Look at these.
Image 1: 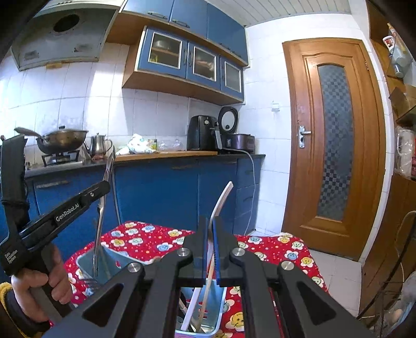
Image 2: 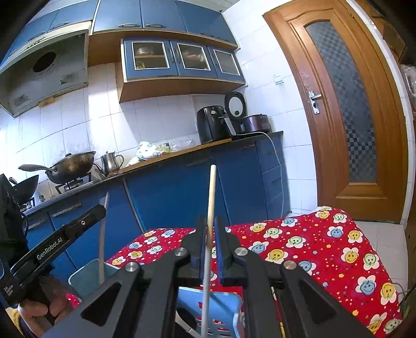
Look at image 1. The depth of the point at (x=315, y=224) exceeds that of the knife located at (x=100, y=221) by eight hundred ninety-eight millimetres.
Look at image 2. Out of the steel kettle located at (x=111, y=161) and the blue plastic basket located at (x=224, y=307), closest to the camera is the blue plastic basket.
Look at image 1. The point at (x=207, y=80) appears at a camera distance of one thousand seventy-eight millimetres.
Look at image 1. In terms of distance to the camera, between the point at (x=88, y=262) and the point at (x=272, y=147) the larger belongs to the point at (x=272, y=147).
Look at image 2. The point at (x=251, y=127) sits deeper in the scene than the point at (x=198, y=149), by four hundred fifty-two millimetres.
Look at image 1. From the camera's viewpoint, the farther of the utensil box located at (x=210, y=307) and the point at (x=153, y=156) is the point at (x=153, y=156).
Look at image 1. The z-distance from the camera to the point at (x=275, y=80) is one thousand one hundred seventy-three millimetres.
